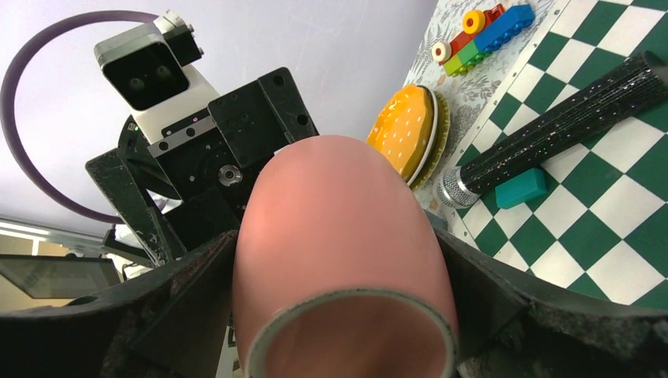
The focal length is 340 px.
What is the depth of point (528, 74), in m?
0.387
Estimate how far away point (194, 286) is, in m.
0.097
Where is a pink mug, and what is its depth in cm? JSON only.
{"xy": [344, 313], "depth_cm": 8.5}
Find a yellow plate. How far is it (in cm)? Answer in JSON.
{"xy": [399, 135], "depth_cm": 55.2}
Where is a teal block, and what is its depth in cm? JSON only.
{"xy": [522, 188], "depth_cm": 33.6}
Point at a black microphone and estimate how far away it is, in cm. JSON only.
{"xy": [629, 90], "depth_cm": 24.6}
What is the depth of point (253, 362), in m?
0.084
